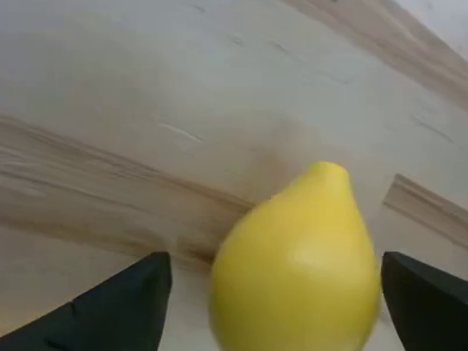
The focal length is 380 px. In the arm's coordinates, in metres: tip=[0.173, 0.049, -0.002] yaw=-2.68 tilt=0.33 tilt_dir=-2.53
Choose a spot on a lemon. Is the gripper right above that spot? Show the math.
Lemon: at (296, 281)
Spot straight below the gripper: (286, 266)
Error right in the image ≈ -0.006 m (measured in the arm's xy plane; from this camera angle, the point appears right of the landing spot)
Error up in the image ≈ 0.006 m (measured in the arm's xy plane; from this camera angle, the point appears below the landing spot)
Image right, in the arm's axes = (cos(yaw), sin(yaw)) = (cos(-2.68), sin(-2.68)) = (-0.895, -0.445)
Image up, in the arm's axes = (-sin(yaw), cos(yaw)) = (0.445, -0.895)
Move = error right × image right + error up × image up = -0.006 × (-0.895, -0.445) + 0.006 × (0.445, -0.895) = (0.008, -0.003) m
Target = tip + move = (0.173, 0.049) + (0.008, -0.003) = (0.181, 0.046) m
Distance to move = √(0.008² + (-0.003)²) = 0.009 m
Lined up (within 0.02 m)? 0.009 < 0.02, so yes
